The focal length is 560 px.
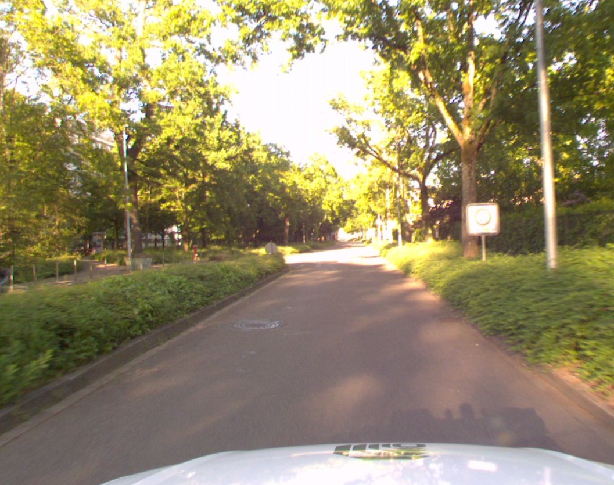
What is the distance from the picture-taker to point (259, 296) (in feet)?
50.1

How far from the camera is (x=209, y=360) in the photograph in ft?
24.2

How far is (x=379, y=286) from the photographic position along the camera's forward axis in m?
17.1

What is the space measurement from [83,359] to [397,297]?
868cm

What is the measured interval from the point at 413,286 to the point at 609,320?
11947 millimetres

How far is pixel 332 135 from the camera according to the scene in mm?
26314

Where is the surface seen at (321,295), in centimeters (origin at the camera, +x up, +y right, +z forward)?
(-139, 46, 1492)

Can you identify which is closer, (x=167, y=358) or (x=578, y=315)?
(x=578, y=315)

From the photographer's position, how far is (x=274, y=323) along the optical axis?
10.5 metres

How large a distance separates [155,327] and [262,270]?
10.8m

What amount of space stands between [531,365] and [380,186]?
52.5 m

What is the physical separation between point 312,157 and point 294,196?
6.62 meters

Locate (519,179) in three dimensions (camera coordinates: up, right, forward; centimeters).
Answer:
(379, 1299, 3280)

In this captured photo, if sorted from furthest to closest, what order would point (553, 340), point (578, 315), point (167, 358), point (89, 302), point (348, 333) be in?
point (348, 333) → point (167, 358) → point (89, 302) → point (553, 340) → point (578, 315)

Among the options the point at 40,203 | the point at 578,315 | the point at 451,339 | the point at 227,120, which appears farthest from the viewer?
the point at 227,120

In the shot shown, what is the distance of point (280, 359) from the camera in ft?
23.7

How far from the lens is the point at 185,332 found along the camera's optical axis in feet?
31.7

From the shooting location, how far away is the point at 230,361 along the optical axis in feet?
23.8

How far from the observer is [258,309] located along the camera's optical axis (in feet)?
40.3

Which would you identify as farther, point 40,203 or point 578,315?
point 40,203

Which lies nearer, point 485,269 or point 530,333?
point 530,333

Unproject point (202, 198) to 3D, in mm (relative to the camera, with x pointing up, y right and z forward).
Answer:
(3987, -9353, 53665)

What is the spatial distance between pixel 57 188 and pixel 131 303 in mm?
25781
